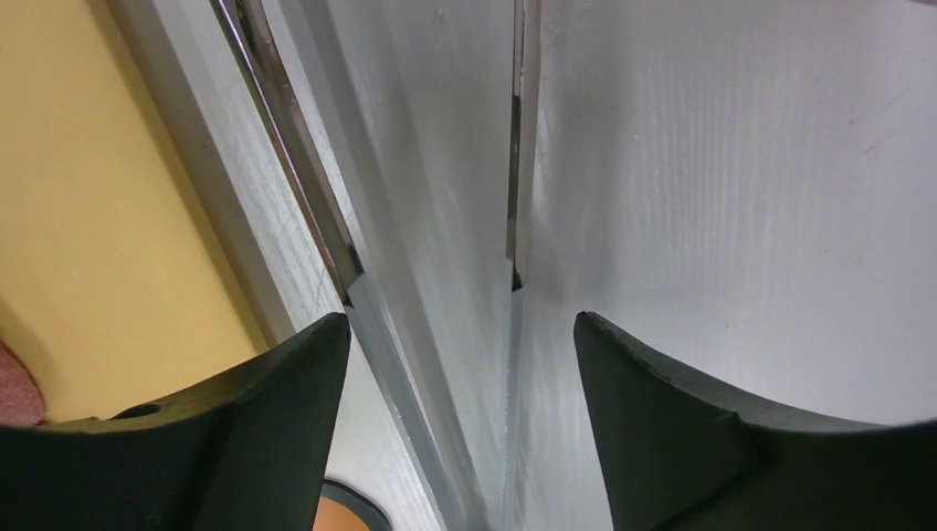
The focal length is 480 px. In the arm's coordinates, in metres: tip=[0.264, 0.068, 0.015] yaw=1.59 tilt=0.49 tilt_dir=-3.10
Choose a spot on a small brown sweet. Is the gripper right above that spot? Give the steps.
Small brown sweet: at (21, 398)
Spot straight below the gripper: (461, 306)
Offset right in the image ≈ -0.152 m
Offset up in the image ≈ -0.032 m
Image right, in the arm's axes = (cos(yaw), sin(yaw)) = (cos(1.59), sin(1.59)) = (-0.019, 1.000)
Image up, in the arm's axes = (-sin(yaw), cos(yaw)) = (-1.000, -0.019)
Move = offset right × image right + offset up × image up = -0.152 × (-0.019, 1.000) + (-0.032) × (-1.000, -0.019) = (0.035, -0.151) m
Goal = tip + move = (0.264, 0.068) + (0.035, -0.151) = (0.299, -0.083) m
Length of the move = √(0.035² + (-0.151)²) = 0.155 m
Lined up (within 0.02 m)? 0.155 ≥ 0.02, so no
